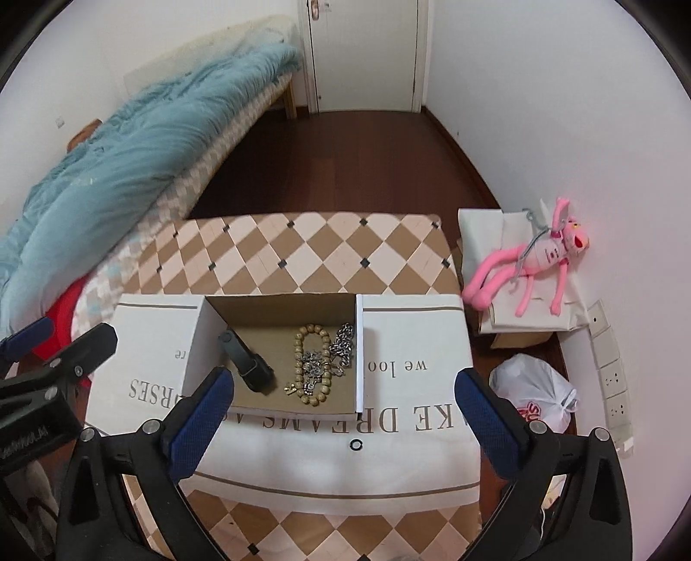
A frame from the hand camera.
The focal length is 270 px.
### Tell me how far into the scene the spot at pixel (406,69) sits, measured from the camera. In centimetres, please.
I'd say 148 centimetres.

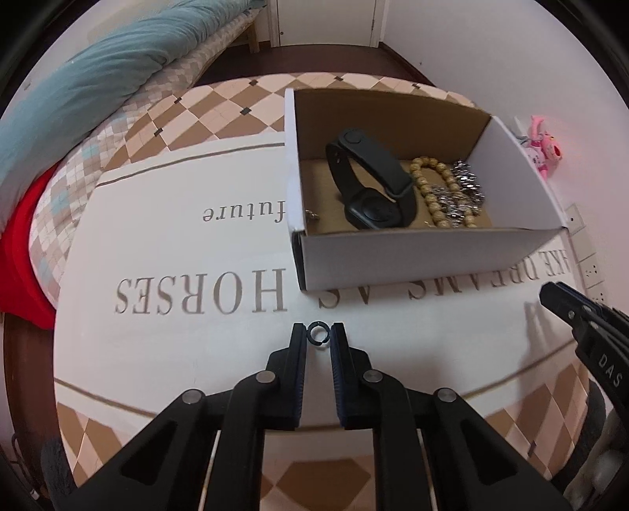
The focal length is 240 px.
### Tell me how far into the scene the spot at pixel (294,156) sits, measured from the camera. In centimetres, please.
I'd say 10 centimetres.

